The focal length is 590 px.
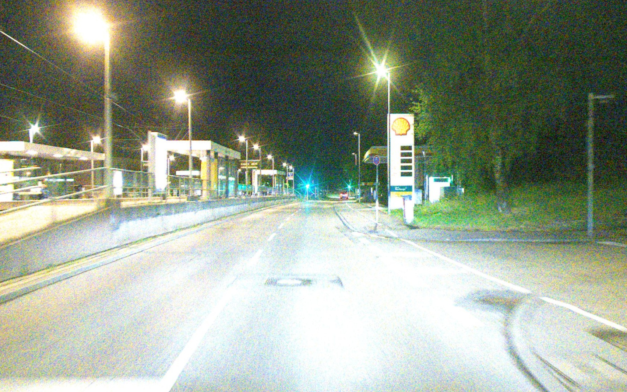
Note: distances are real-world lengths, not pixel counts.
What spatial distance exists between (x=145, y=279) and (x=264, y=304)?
2.89 meters

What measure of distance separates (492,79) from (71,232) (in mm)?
16493

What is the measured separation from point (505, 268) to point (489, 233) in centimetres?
812

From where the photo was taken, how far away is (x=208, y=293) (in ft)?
28.3

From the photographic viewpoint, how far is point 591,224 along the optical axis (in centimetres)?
2018

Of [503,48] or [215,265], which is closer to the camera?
[215,265]

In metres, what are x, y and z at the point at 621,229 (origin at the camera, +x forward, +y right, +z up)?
(19.08, 9.91, -1.04)

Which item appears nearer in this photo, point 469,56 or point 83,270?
point 83,270

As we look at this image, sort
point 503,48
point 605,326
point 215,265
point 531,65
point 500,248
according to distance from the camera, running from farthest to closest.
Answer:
1. point 531,65
2. point 503,48
3. point 500,248
4. point 215,265
5. point 605,326

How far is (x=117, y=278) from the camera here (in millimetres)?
9926

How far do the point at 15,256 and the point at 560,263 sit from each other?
10.2 m

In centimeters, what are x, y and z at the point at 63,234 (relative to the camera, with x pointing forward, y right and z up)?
(1120, -470, -70)

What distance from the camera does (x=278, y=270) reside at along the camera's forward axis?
11.2m

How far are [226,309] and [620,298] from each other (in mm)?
5243

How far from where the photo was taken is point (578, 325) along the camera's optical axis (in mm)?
6361

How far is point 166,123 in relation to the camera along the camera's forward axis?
41146 mm

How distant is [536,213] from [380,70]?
1521cm

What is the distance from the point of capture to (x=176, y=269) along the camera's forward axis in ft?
36.9

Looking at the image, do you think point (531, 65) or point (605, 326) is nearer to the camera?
point (605, 326)

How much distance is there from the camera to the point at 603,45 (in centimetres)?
2422

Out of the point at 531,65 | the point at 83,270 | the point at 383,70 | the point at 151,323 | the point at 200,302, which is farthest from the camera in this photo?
the point at 383,70

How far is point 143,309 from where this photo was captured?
7513mm

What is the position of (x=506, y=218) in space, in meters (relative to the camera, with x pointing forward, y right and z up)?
(21.30, 6.93, -0.78)
